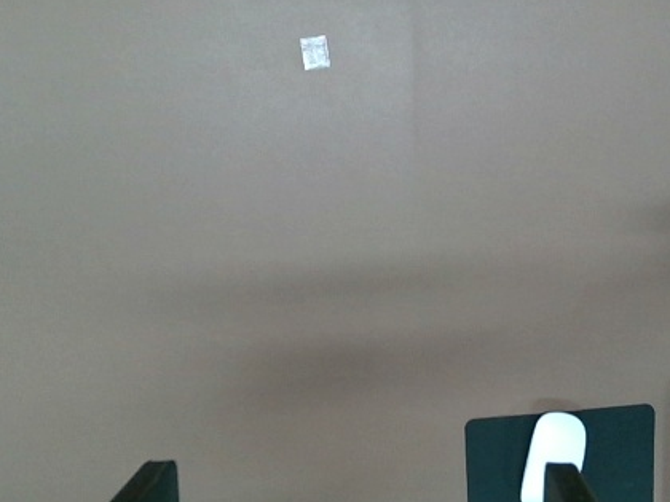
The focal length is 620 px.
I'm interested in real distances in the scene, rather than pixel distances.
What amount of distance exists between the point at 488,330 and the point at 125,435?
1.292 feet

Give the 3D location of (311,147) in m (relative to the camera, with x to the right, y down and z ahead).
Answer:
(-0.021, -0.101, 0.607)

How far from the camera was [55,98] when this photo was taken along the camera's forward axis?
0.611m

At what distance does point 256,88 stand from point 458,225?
23.8 centimetres

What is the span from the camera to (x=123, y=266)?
0.637 meters

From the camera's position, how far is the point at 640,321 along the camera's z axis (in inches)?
24.48

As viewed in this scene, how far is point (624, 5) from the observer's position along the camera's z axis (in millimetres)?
567

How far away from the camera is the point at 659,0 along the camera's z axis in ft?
1.852

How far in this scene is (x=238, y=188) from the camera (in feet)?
2.026

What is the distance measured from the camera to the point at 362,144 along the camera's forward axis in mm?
604

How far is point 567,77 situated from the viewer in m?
0.582

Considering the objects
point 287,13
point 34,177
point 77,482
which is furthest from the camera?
point 77,482

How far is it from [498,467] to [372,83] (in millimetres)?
425

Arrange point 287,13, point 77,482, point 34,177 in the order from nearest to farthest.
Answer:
1. point 287,13
2. point 34,177
3. point 77,482

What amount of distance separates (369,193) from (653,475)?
17.44 inches

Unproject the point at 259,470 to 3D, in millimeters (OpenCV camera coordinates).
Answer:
(-79, 234, 670)

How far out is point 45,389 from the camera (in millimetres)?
663

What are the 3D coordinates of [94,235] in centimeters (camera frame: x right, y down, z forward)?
(-23.3, -1.6, 63.2)

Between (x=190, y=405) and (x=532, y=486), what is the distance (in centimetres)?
37.5

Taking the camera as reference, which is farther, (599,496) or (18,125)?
(599,496)

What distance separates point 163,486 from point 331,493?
0.565 meters

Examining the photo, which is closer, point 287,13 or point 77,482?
point 287,13

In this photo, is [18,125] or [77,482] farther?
[77,482]
